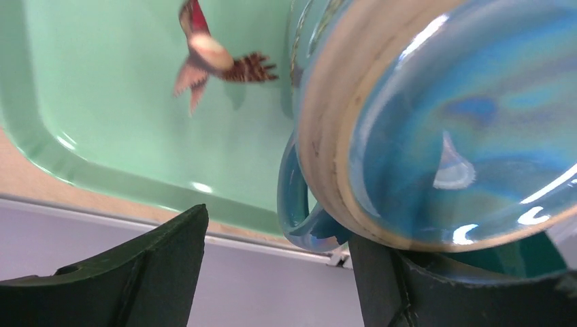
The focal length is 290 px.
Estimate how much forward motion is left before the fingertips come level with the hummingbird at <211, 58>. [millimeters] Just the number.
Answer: 72
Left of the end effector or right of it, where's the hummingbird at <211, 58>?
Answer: left
